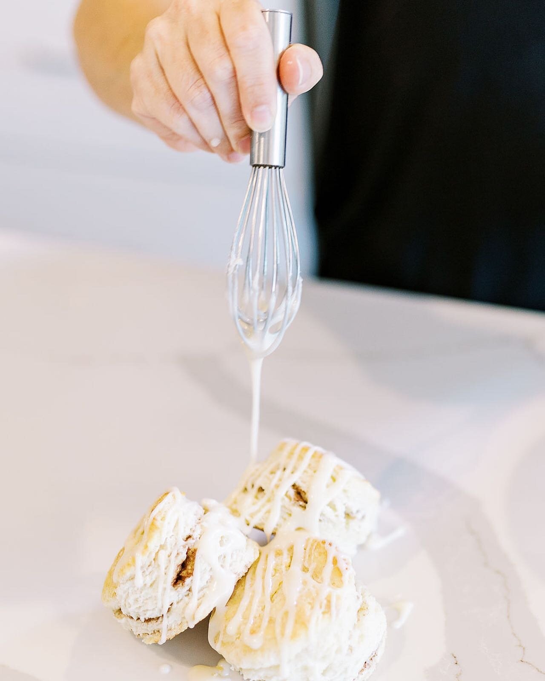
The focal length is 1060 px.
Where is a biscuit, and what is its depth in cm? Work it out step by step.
Pixel: (176, 567)
Opposite edges: (121, 624), (229, 512)
Size in pixels = sqrt((229 - 121)^2 + (624 - 512)^2) = 156 px
Physical size ≈ 7.2 cm
Distance = focal length * physical size / size in pixels = 1060 * 7.2 / 156 = 48.9 cm
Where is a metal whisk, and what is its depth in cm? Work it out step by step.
Pixel: (265, 230)
Opposite edges: (260, 356), (279, 10)
Size in pixels = sqrt((279 - 260)^2 + (356 - 10)^2) = 347 px
Physical size ≈ 18.1 cm
Distance = focal length * physical size / size in pixels = 1060 * 18.1 / 347 = 55.3 cm
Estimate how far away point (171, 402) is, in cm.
71.6
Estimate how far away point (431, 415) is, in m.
0.712
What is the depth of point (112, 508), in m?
0.609
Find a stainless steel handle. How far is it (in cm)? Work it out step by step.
Pixel: (277, 133)
Opposite edges: (269, 165), (281, 10)
Size in pixels = sqrt((281 - 269)^2 + (165 - 10)^2) = 155 px
Physical size ≈ 7.5 cm
Distance = focal length * physical size / size in pixels = 1060 * 7.5 / 155 = 51.3 cm
